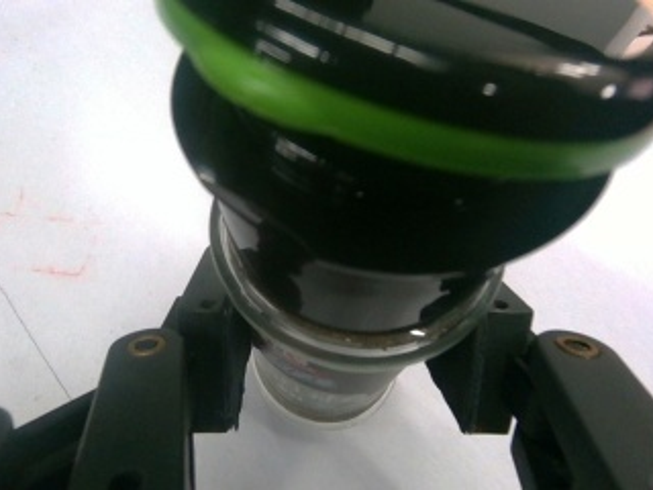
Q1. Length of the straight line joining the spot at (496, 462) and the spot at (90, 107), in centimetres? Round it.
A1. They're about 21 centimetres apart.

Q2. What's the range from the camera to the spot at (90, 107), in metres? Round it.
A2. It's 0.19 metres away.

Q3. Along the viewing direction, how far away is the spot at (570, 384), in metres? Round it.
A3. 0.06 metres.

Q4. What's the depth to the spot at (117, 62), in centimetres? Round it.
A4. It's about 21 centimetres away.

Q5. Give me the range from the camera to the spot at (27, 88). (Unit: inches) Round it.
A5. 8 inches from the camera.

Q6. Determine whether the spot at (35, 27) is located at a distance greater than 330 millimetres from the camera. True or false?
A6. False

